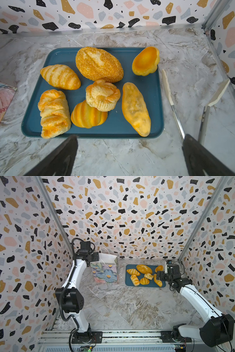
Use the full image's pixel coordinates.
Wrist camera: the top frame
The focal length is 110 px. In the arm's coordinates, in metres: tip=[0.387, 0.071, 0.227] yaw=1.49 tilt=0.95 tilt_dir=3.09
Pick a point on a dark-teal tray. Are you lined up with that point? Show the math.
Dark-teal tray: pixel (155, 100)
Going straight down, the gripper lands at: (132, 139)
Gap right in the image: about 0.069 m
Gap up in the image: about 0.096 m
Image right, in the arm's axes = (cos(yaw), sin(yaw)) = (cos(1.49), sin(1.49)) = (0.081, 0.997)
Image up, in the arm's axes = (-sin(yaw), cos(yaw)) = (-0.997, 0.081)
Move = gap right * image right + gap up * image up = 0.069 * (0.081, 0.997) + 0.096 * (-0.997, 0.081) = (-0.090, 0.077) m
New position = tip + move = (0.387, 0.071) + (-0.090, 0.077) = (0.297, 0.148) m
Distance to move = sqrt((-0.090)^2 + 0.077^2) = 0.118 m
Lined up (within 0.02 m)? 0.118 >= 0.02, so no
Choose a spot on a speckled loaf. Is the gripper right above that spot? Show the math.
Speckled loaf: pixel (99, 64)
Going straight down, the gripper lands at: (132, 139)
Gap right in the image: about -0.089 m
Gap up in the image: about 0.176 m
Image right, in the arm's axes = (cos(yaw), sin(yaw)) = (cos(1.49), sin(1.49)) = (0.081, 0.997)
Image up, in the arm's axes = (-sin(yaw), cos(yaw)) = (-0.997, 0.081)
Move = gap right * image right + gap up * image up = -0.089 * (0.081, 0.997) + 0.176 * (-0.997, 0.081) = (-0.183, -0.074) m
New position = tip + move = (0.387, 0.071) + (-0.183, -0.074) = (0.204, -0.003) m
Distance to move = sqrt((-0.183)^2 + (-0.074)^2) = 0.197 m
Lined up (within 0.02 m)? 0.197 >= 0.02, so no
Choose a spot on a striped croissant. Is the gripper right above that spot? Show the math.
Striped croissant: pixel (59, 76)
Going straight down, the gripper lands at: (132, 139)
Gap right in the image: about -0.200 m
Gap up in the image: about 0.149 m
Image right, in the arm's axes = (cos(yaw), sin(yaw)) = (cos(1.49), sin(1.49)) = (0.081, 0.997)
Image up, in the arm's axes = (-sin(yaw), cos(yaw)) = (-0.997, 0.081)
Move = gap right * image right + gap up * image up = -0.200 * (0.081, 0.997) + 0.149 * (-0.997, 0.081) = (-0.165, -0.187) m
New position = tip + move = (0.387, 0.071) + (-0.165, -0.187) = (0.222, -0.116) m
Distance to move = sqrt((-0.165)^2 + (-0.187)^2) = 0.249 m
Lined up (within 0.02 m)? 0.249 >= 0.02, so no
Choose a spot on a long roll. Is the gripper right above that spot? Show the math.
Long roll: pixel (135, 108)
Going straight down, the gripper lands at: (132, 139)
Gap right in the image: about 0.011 m
Gap up in the image: about 0.065 m
Image right, in the arm's axes = (cos(yaw), sin(yaw)) = (cos(1.49), sin(1.49)) = (0.081, 0.997)
Image up, in the arm's axes = (-sin(yaw), cos(yaw)) = (-0.997, 0.081)
Move = gap right * image right + gap up * image up = 0.011 * (0.081, 0.997) + 0.065 * (-0.997, 0.081) = (-0.064, 0.016) m
New position = tip + move = (0.387, 0.071) + (-0.064, 0.016) = (0.323, 0.087) m
Distance to move = sqrt((-0.064)^2 + 0.016^2) = 0.066 m
Lined up (within 0.02 m)? 0.066 >= 0.02, so no
